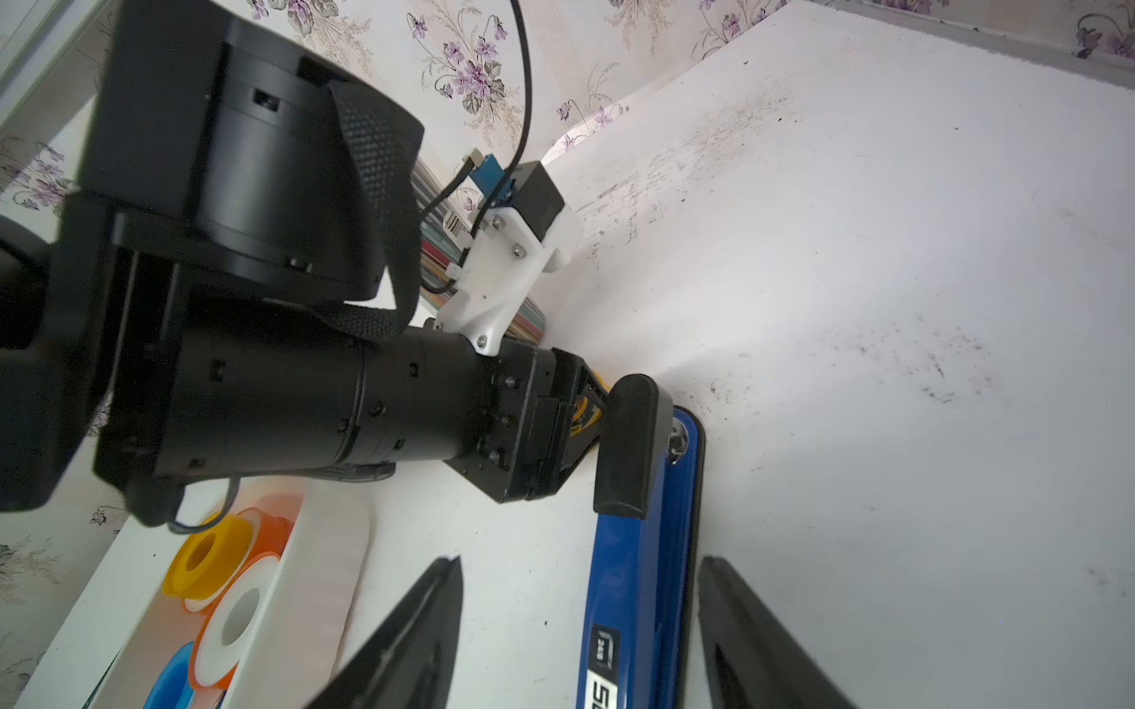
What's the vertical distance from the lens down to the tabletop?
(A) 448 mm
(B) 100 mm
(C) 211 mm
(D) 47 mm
(C)
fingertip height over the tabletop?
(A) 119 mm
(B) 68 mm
(A)
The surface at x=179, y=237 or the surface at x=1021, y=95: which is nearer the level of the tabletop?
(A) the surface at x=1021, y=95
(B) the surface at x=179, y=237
(A)
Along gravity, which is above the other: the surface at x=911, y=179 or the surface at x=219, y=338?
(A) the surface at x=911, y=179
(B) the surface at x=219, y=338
(B)
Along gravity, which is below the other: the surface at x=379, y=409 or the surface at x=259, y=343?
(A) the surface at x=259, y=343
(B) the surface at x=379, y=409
(B)
